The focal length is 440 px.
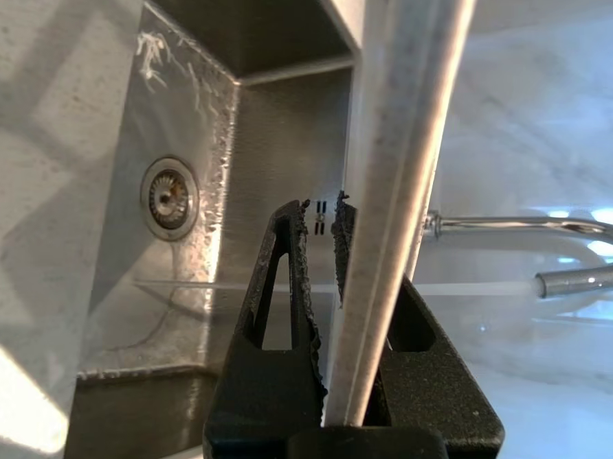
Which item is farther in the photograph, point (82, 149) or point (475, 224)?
point (475, 224)

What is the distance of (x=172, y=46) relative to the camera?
59.8cm

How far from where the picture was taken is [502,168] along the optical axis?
0.657 metres

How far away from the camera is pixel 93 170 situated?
237mm

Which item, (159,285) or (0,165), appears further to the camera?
(159,285)

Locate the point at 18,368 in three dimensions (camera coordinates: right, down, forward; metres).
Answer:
(-0.136, 0.066, 0.200)

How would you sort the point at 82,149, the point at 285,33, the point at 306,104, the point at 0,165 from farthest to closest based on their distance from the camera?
the point at 306,104 → the point at 285,33 → the point at 82,149 → the point at 0,165

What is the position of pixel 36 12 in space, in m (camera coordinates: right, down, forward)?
(-0.130, -0.104, 0.204)

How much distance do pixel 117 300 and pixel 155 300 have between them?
6.2cm

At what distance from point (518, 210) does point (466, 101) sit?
19.0 cm

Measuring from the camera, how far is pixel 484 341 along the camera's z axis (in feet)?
2.048

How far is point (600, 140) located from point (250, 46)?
502mm

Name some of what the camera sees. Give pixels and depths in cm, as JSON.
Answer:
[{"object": "drain", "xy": [170, 197], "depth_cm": 60.8}]

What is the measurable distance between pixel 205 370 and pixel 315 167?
0.340 meters

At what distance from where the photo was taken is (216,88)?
0.693 metres

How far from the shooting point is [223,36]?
2.072 feet

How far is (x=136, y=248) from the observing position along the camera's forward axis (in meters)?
0.549

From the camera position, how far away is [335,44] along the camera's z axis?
0.646 metres
